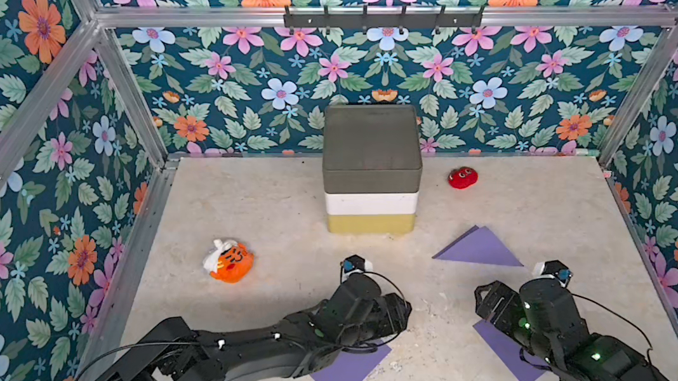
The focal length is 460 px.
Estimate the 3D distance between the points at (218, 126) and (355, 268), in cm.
59.9
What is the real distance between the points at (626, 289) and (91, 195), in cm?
115.5
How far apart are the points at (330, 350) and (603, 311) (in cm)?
44.1
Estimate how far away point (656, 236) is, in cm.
106.4
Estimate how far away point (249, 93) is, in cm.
111.6
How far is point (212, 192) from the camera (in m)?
1.16
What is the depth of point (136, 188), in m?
1.18
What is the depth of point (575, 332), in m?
0.63
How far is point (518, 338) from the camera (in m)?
0.72
